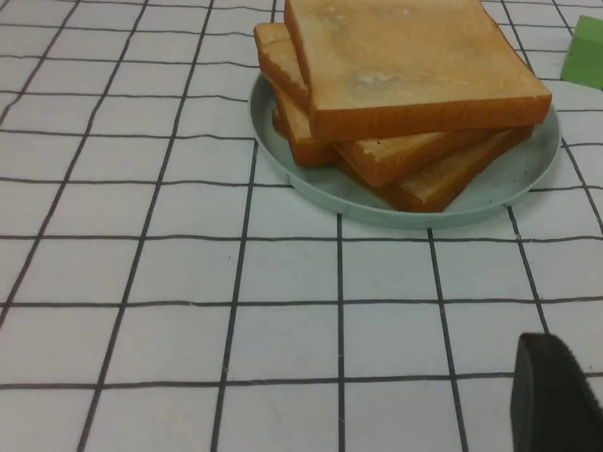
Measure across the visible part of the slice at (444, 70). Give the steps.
Physical size: about 12.1 cm
Edges: (302, 70), (529, 70)
Apparent size = 529 - 302 = 227 px
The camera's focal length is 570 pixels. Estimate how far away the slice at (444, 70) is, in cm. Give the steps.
Depth = focal length * physical size / apparent size = 570 * 12.1 / 227 = 30.4 cm
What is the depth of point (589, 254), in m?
0.302
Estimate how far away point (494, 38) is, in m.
0.315
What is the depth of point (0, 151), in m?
0.311
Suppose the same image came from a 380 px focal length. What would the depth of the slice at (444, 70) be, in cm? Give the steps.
Depth = focal length * physical size / apparent size = 380 * 12.1 / 227 = 20.3 cm
